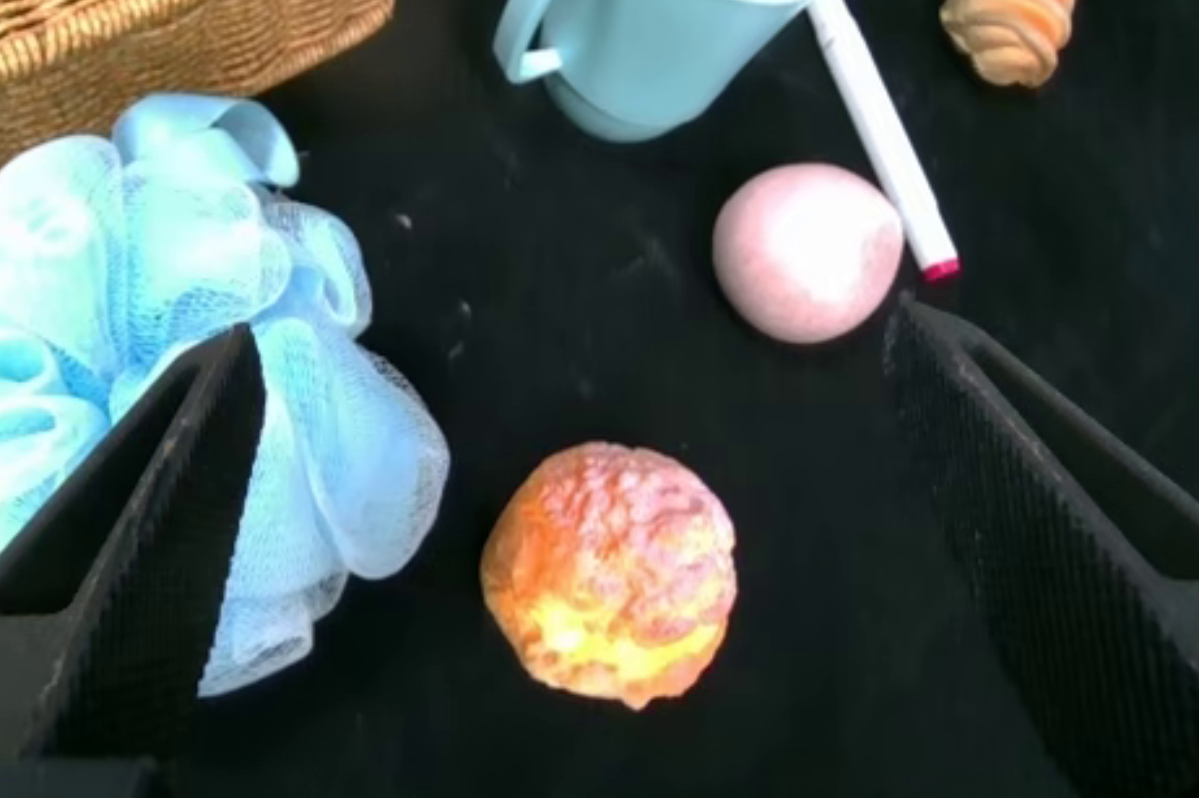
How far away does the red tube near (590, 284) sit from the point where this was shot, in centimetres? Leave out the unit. red tube not found
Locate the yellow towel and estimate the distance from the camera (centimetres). not in view
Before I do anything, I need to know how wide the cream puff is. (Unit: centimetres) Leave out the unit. 7.4
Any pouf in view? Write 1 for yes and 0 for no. 1
